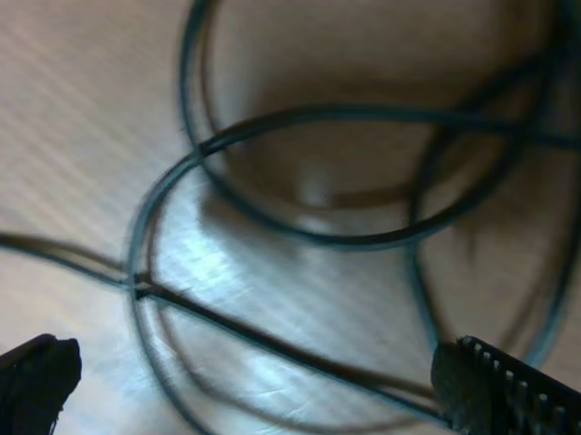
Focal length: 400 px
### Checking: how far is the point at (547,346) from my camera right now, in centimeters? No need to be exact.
About 13 cm.

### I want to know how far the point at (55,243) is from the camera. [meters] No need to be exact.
About 0.15 m.

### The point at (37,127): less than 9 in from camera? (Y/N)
Y.

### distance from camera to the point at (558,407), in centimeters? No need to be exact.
About 7 cm.

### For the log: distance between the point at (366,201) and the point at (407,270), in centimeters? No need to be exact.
About 3 cm.

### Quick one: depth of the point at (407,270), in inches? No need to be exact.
About 5 in.

